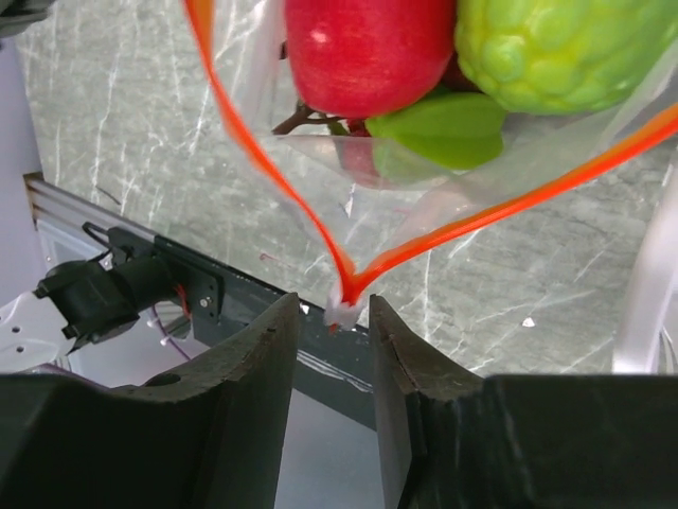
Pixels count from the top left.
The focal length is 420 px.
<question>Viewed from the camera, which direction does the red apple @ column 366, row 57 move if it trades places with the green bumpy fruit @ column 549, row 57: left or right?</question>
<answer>Right</answer>
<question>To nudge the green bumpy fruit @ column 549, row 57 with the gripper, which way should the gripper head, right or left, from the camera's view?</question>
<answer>Right</answer>
